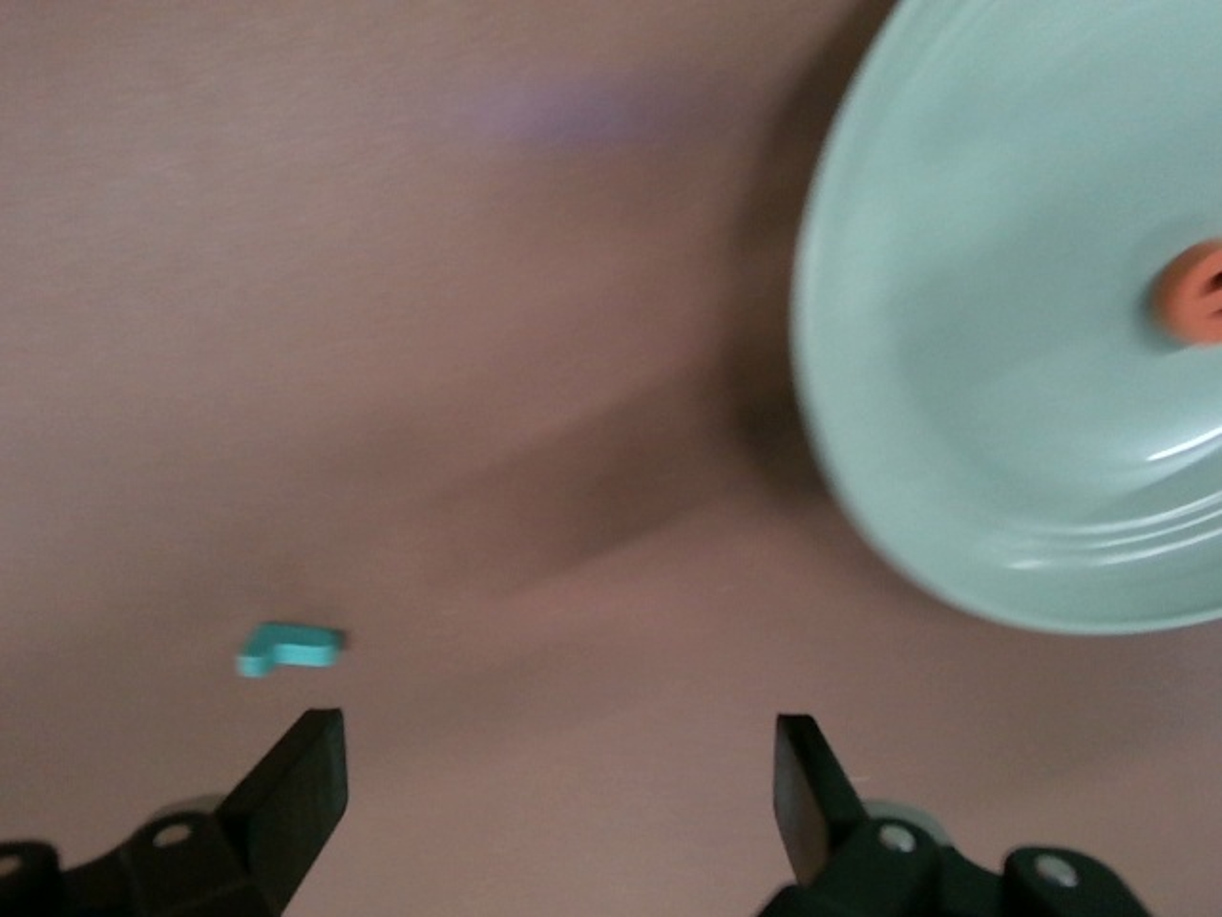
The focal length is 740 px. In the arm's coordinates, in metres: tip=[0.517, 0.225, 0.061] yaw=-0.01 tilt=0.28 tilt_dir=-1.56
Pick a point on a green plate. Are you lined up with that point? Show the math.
Green plate: at (993, 383)
Where the gripper would land: (576, 572)
Offset right in the picture ≈ 0.113 m
Offset up in the picture ≈ 0.061 m
Picture right, in the arm's axes = (cos(yaw), sin(yaw)) = (cos(-0.01), sin(-0.01)) = (1.000, -0.010)
Picture up, in the arm's axes = (-sin(yaw), cos(yaw)) = (0.010, 1.000)
Move = offset right × picture right + offset up × picture up = 0.113 × (1.000, -0.010) + 0.061 × (0.010, 1.000) = (0.114, 0.060) m
Goal = tip + move = (0.517, 0.225) + (0.114, 0.060) = (0.631, 0.285) m
Distance to move = √(0.114² + 0.060²) = 0.129 m
Lined up (within 0.02 m)? 0.129 ≥ 0.02, so no
